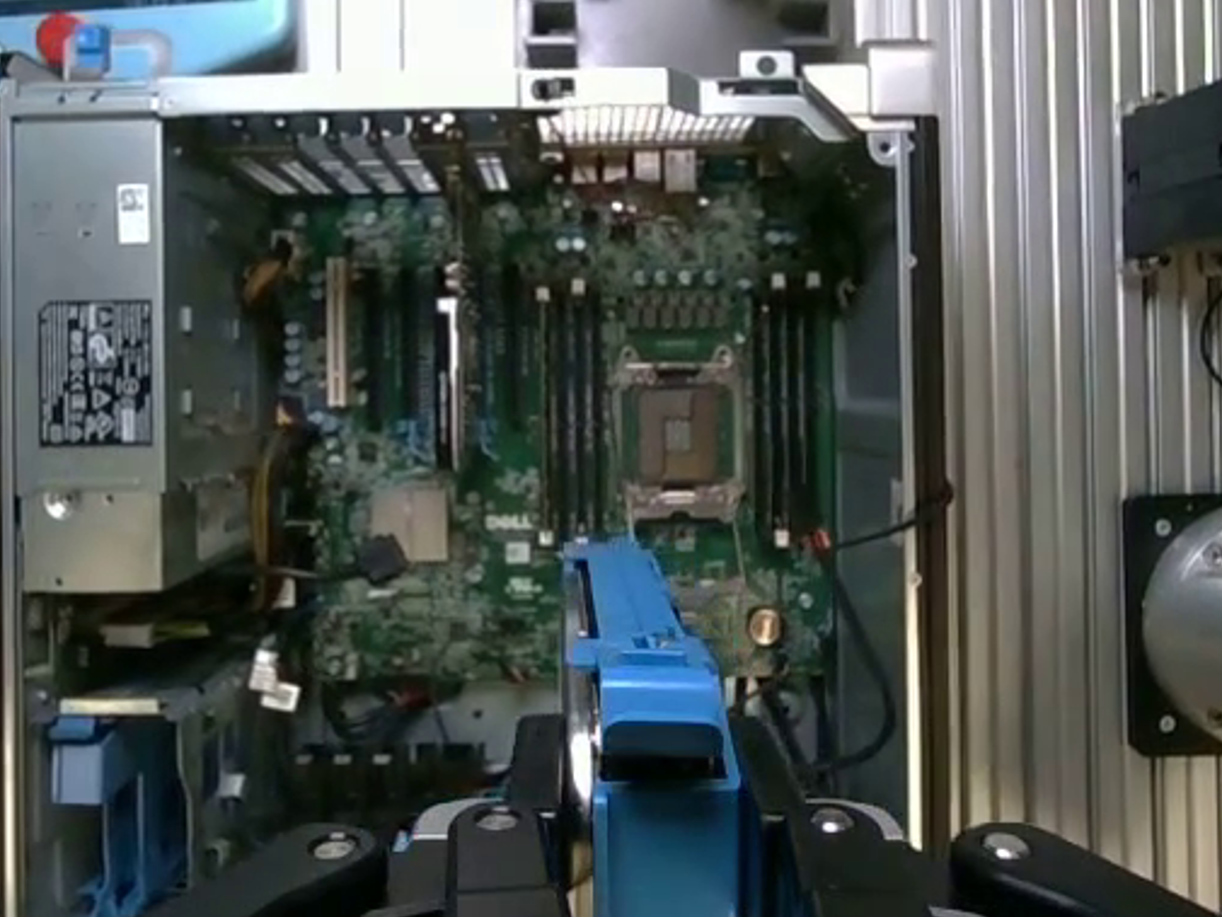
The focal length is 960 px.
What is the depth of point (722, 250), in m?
0.562
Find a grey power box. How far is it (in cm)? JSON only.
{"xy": [134, 388], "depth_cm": 41.6}
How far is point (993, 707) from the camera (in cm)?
58.3
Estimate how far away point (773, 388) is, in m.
0.561
